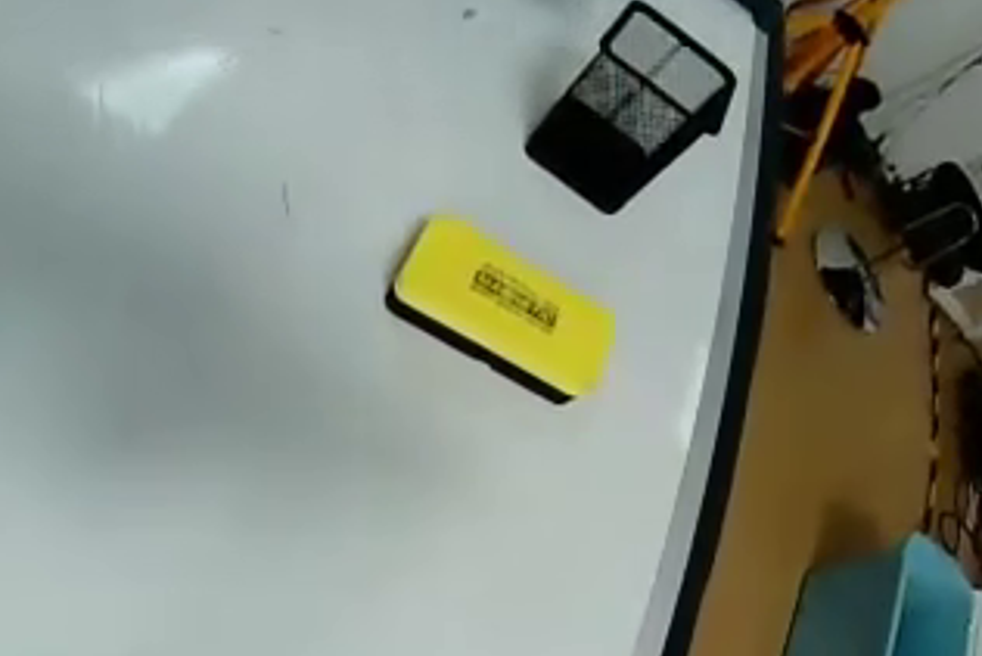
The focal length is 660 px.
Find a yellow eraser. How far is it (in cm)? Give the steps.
Pixel: (461, 287)
Edges: (406, 255), (604, 365)
Size in the image = √((604 − 406)² + (365 − 255)²) = 227 px
Real size ≈ 11.0 cm
Distance = focal length × real size ÷ size in the image = 660 × 11.0 ÷ 227 = 32.0 cm
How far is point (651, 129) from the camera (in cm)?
32.2
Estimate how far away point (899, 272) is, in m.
2.05
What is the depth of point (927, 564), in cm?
118.0
